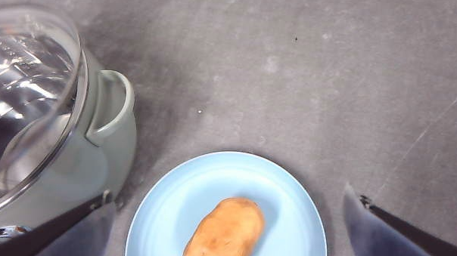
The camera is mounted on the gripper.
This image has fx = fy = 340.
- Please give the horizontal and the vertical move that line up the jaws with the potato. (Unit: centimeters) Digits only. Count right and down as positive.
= -1.0, 13.4
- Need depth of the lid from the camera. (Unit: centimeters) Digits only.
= 36.9
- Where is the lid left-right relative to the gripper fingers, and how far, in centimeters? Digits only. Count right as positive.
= -21.3
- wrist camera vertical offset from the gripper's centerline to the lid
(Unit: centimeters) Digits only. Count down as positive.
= -2.5
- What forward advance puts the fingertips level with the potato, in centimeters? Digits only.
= 13.3
